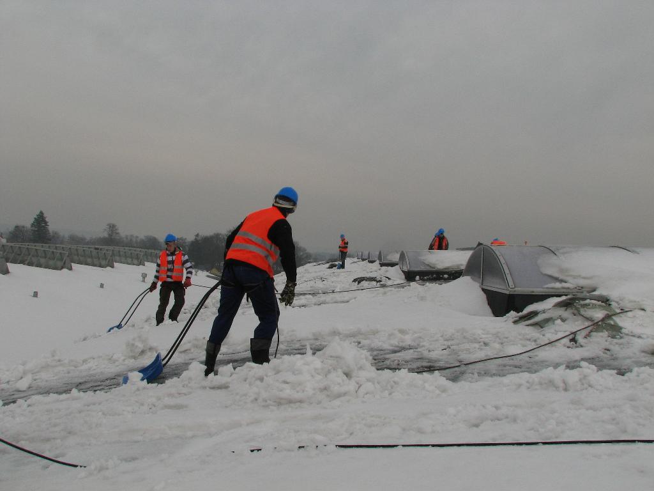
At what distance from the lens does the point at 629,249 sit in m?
7.32

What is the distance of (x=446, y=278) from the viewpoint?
13852 millimetres

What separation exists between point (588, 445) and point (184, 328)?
3.73m

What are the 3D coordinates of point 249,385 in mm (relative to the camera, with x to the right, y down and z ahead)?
(-595, 1070, 3275)

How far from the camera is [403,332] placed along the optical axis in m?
5.62

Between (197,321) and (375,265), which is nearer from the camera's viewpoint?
(197,321)

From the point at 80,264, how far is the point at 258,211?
902 inches

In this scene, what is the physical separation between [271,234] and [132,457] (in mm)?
2152

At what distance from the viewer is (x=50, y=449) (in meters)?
2.51

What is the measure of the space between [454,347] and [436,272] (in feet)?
30.8

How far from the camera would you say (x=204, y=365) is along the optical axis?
4.52m

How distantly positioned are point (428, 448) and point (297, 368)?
1.33 metres

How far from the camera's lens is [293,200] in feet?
14.1

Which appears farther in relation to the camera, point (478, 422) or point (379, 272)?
point (379, 272)

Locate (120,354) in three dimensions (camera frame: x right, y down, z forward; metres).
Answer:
(-2.67, 1.41, 5.52)

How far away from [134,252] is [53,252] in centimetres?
1230

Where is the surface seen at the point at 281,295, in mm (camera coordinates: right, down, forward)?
(-439, 489, 4168)

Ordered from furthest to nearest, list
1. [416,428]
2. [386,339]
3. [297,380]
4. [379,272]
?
[379,272] → [386,339] → [297,380] → [416,428]

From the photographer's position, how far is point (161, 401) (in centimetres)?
316

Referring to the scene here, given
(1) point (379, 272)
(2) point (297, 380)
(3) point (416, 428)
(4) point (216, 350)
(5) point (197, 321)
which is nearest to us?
(3) point (416, 428)

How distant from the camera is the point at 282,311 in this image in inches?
292

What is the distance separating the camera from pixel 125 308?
15211 mm

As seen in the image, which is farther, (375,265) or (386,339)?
(375,265)
